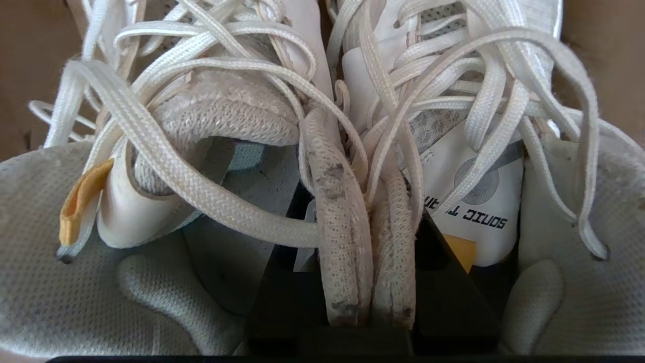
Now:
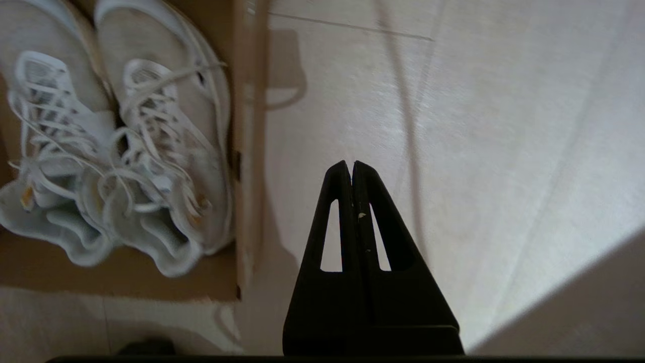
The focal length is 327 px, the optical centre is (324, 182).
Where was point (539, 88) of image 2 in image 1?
out of view
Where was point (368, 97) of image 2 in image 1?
out of view
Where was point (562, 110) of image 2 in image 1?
out of view
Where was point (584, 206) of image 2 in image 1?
out of view
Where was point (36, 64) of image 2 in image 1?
out of view
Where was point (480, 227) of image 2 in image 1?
out of view
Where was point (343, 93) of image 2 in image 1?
out of view
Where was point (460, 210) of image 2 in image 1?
out of view
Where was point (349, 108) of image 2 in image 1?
out of view
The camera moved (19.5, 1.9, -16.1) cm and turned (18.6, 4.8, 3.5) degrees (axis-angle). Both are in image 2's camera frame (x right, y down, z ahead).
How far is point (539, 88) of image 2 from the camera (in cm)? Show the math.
Match in image 1: out of view, so can't triangulate
Estimated depth ≈ 37.0 cm
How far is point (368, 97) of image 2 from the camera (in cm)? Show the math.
Match in image 1: out of view, so can't triangulate
Estimated depth ≈ 37.7 cm
